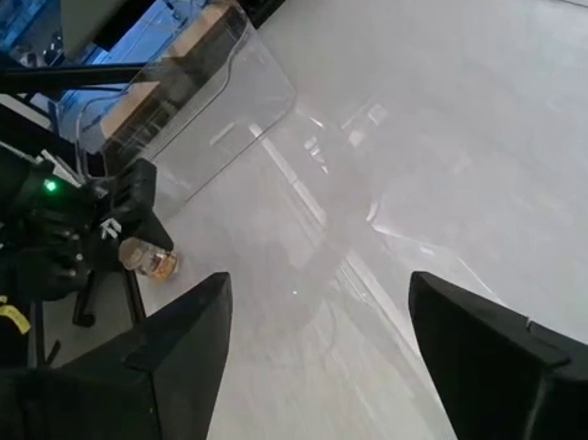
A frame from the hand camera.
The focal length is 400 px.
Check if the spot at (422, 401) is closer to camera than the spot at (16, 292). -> Yes
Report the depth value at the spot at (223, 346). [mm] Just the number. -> 95
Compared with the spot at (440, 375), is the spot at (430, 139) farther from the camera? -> Yes
